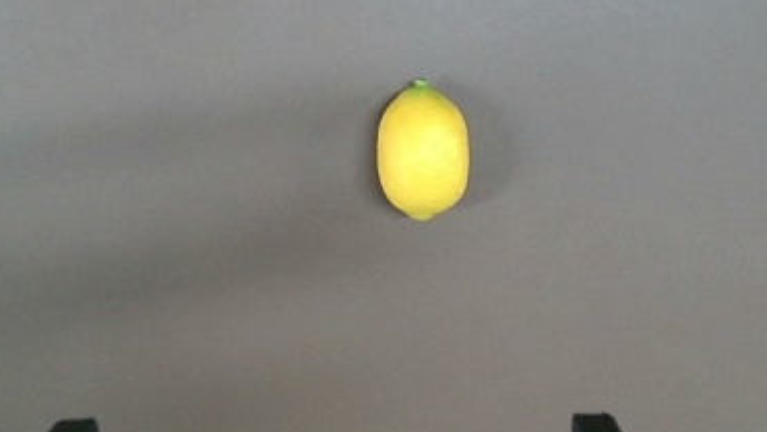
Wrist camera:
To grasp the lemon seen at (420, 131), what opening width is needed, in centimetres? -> 6.0 centimetres
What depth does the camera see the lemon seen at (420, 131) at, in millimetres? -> 517 millimetres
